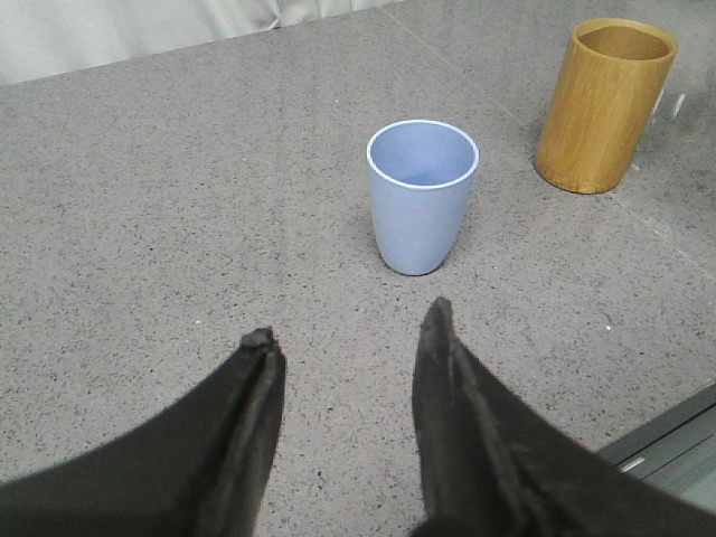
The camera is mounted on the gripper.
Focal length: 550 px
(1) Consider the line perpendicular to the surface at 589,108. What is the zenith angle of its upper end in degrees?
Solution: 89
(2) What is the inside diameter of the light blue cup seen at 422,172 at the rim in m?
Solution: 0.07
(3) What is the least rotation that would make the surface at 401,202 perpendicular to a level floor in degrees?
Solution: 7
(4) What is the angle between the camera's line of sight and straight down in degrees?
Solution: 41
